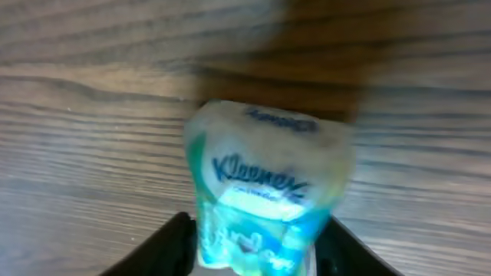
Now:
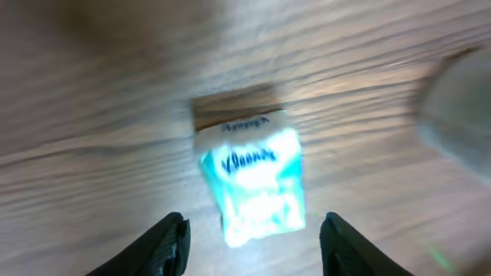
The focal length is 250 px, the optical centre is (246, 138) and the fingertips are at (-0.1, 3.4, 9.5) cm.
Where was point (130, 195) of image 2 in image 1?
[102, 154]
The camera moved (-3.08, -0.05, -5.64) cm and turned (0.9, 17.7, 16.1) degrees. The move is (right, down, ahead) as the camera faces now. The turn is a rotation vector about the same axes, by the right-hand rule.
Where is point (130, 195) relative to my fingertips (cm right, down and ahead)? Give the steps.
In image 1: (102, 154)
Lens distortion: small
Without the rotation = (102, 154) rotated by (-0.9, -17.7, -16.1) degrees = (-12, 226)
Disparity in x = -12 - 130 = -142 px
Pixels from centre = -12 - 246 = -258 px
Depth = (focal length * move right - pixels from centre * move ahead) / disparity = (250 * (-3.08) - (-258) * (-5.64)) / (-142) = (-770 - 1455.12) / (-142) = -2225.12 / (-142) = 15.7 cm
Right of the camera = (x - centre x) * depth / focal length = (130 - 246) * 15.7 / 250 = -7.3 cm
Down from the camera = (y - centre y) * depth / focal length = (195 - 138) * 15.7 / 250 = 3.6 cm
Offset = (right, down, depth) - fingertips = (-7.3, 3.6, 15.7) - (-0.1, 3.4, 9.5) = (-7.2, 0.2, 6.2) cm
Would closing now pinch that exact spot? no
